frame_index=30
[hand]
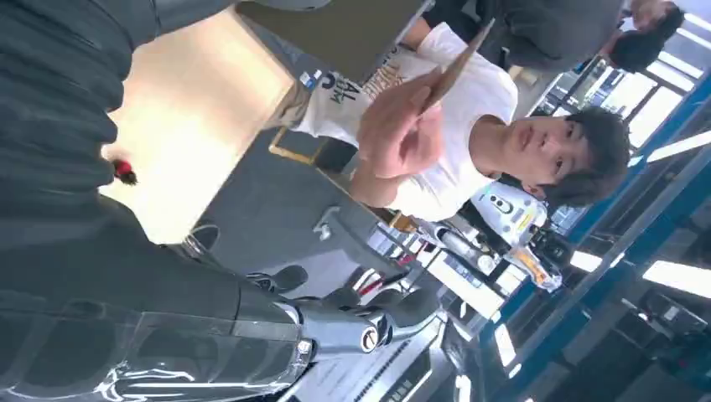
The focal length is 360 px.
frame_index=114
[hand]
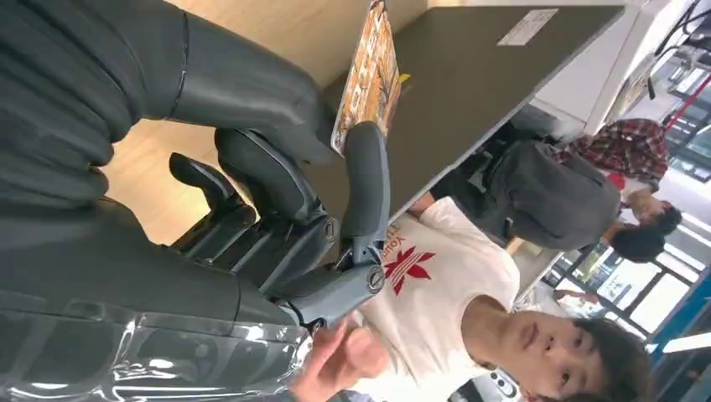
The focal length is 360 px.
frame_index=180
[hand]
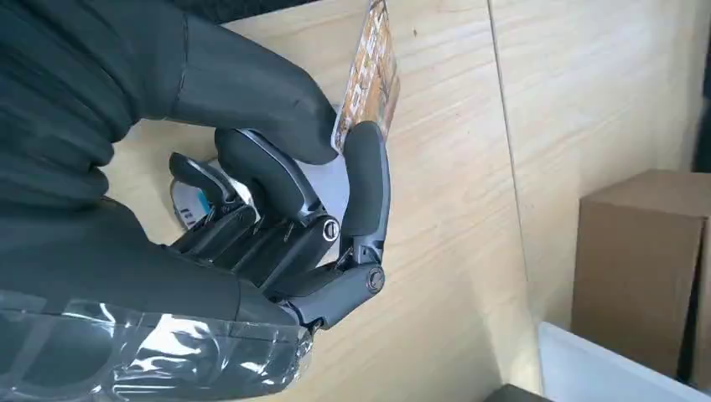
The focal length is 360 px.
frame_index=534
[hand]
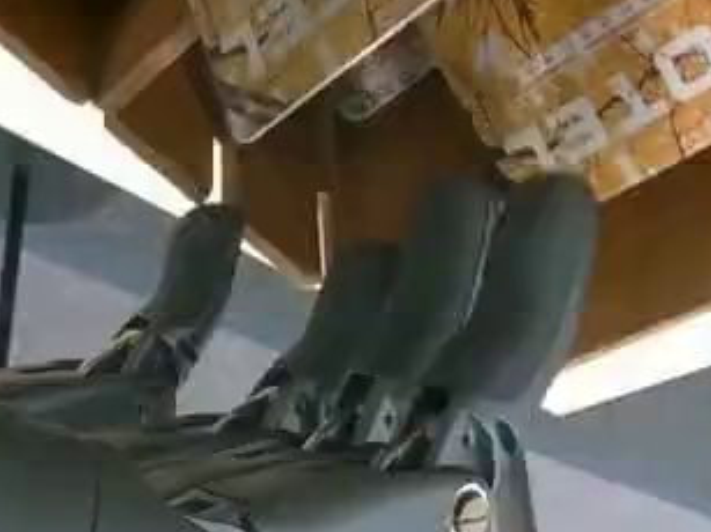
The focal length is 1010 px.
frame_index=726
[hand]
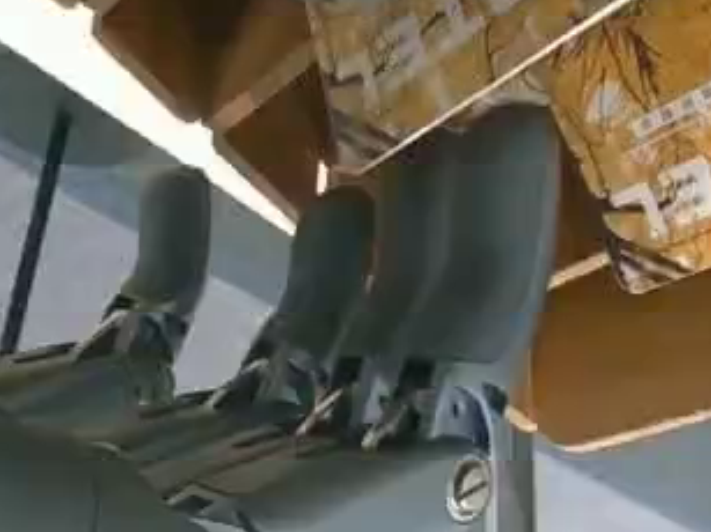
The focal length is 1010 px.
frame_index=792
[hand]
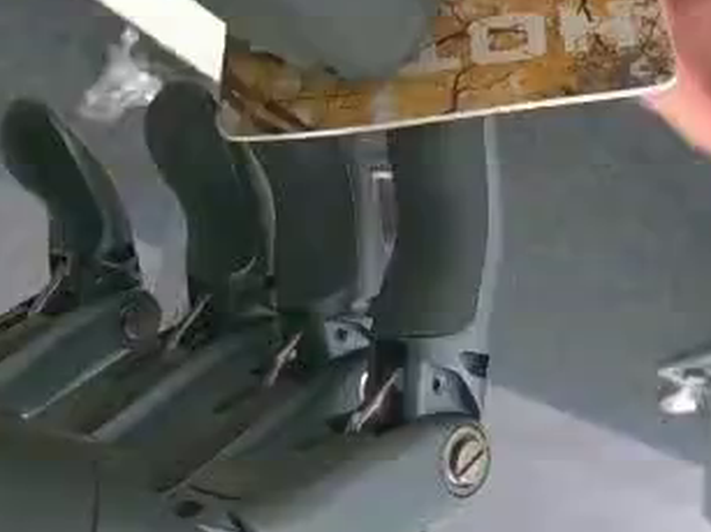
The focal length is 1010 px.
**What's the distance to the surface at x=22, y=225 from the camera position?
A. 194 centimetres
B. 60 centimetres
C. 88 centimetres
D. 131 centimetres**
A. 194 centimetres

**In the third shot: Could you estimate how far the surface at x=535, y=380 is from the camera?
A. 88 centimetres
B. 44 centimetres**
B. 44 centimetres

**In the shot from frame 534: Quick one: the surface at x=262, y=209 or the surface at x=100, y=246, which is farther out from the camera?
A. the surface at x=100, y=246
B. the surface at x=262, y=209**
A. the surface at x=100, y=246

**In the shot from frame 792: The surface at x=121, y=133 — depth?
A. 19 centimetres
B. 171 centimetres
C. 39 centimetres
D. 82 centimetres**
B. 171 centimetres

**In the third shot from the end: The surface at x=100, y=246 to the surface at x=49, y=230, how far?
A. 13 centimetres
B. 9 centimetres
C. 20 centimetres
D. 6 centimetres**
B. 9 centimetres

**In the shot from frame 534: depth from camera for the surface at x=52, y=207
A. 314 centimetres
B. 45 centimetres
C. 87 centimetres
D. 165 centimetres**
D. 165 centimetres

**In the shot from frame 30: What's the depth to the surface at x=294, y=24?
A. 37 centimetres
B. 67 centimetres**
A. 37 centimetres

